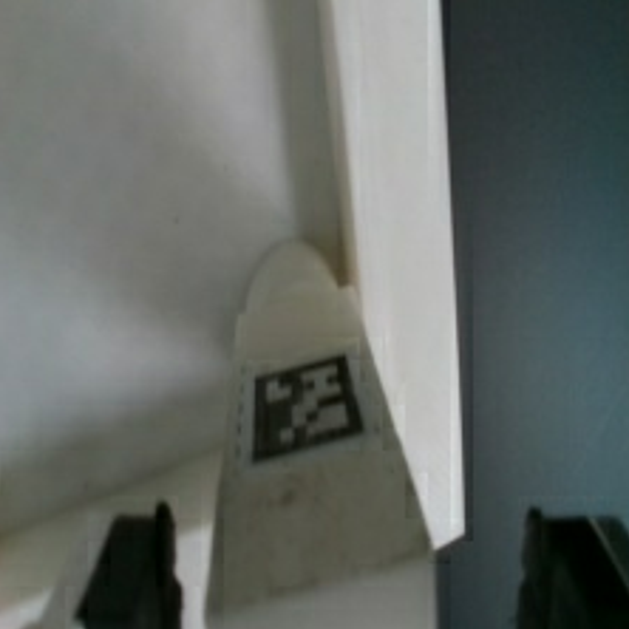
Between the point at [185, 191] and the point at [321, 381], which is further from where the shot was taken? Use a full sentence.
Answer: Looking at the point at [321, 381] and the point at [185, 191], the one further back is the point at [185, 191].
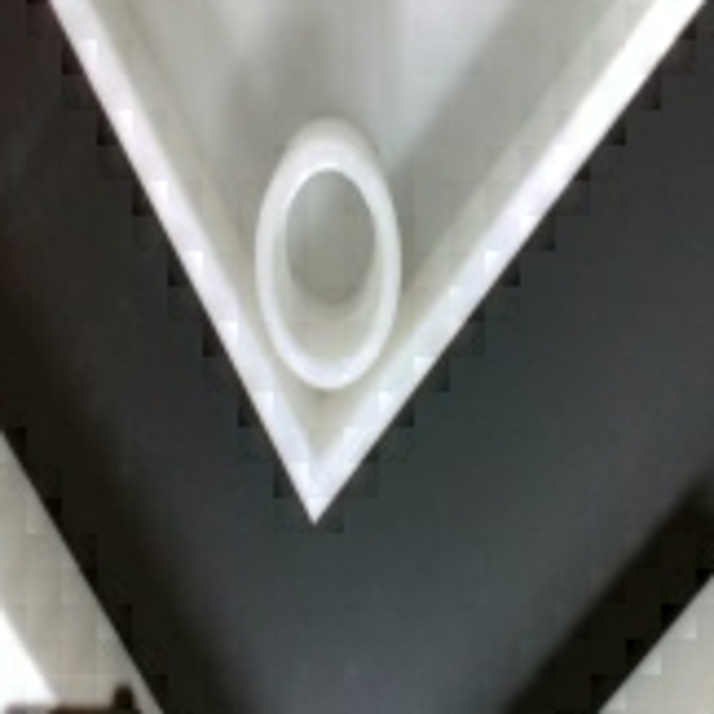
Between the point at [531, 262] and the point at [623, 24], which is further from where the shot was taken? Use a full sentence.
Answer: Looking at the point at [623, 24] and the point at [531, 262], the one further back is the point at [531, 262].
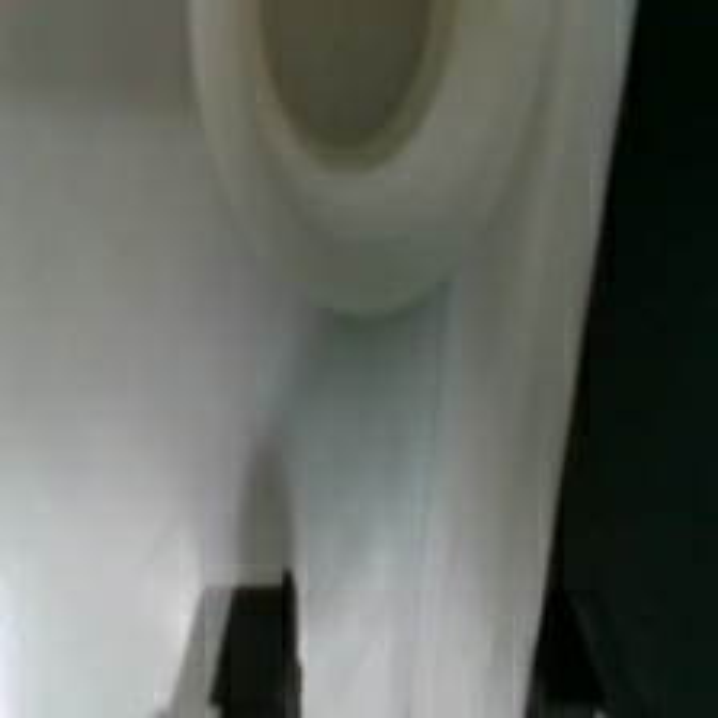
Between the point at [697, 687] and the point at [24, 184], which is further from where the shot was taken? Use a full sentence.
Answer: Looking at the point at [24, 184] and the point at [697, 687], the one further back is the point at [697, 687].
